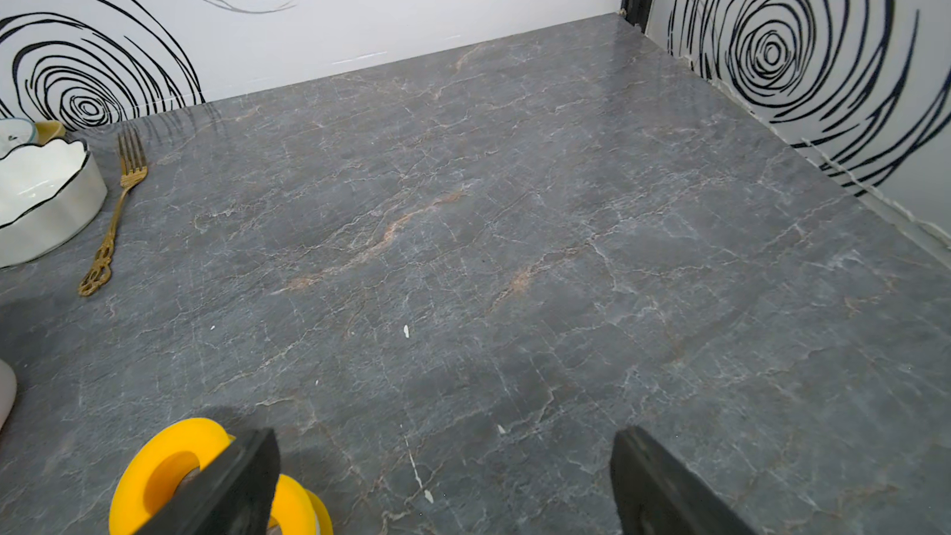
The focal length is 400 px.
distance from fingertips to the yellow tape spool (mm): 186
